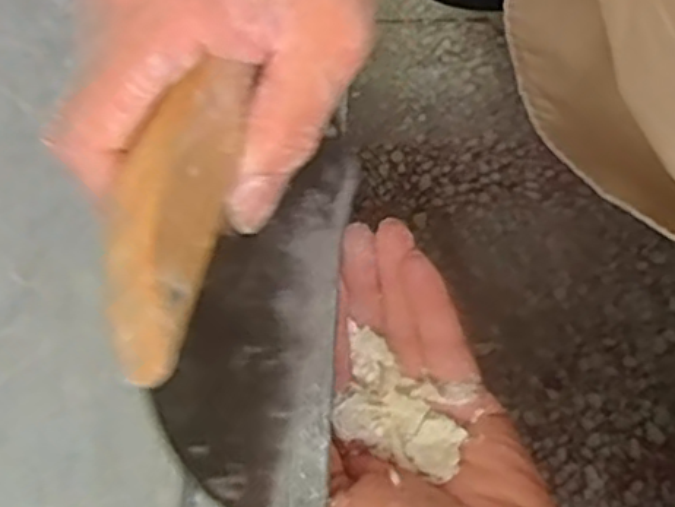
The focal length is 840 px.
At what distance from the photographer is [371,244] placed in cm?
34.8

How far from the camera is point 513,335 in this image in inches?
24.86

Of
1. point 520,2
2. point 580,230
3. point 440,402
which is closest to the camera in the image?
point 440,402

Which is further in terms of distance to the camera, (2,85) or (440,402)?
(2,85)

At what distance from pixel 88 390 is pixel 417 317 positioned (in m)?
0.14

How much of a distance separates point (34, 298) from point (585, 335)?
1.362 ft

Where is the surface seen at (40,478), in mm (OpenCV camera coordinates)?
(-117, 89, 333)

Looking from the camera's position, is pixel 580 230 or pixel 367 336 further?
pixel 580 230

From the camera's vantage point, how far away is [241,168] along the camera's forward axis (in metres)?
0.25

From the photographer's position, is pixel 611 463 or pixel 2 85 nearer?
pixel 2 85

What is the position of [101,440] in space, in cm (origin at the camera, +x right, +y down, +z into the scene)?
(-9.5, 7.5, 33.8)

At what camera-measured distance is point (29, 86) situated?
409 mm

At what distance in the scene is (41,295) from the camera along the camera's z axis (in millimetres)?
365

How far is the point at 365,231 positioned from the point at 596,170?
9.8 centimetres

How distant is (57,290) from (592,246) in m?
0.43

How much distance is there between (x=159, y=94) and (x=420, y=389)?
0.18m

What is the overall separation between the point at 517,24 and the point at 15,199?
0.817 feet

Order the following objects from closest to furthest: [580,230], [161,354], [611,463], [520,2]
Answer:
[161,354] → [520,2] → [611,463] → [580,230]

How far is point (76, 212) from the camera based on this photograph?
0.38m

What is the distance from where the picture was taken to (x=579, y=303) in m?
0.64

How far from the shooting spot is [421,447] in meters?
0.33

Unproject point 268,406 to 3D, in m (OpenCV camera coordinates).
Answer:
(-0.022, 0.049, 0.269)

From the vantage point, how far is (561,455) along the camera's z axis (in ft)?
1.95
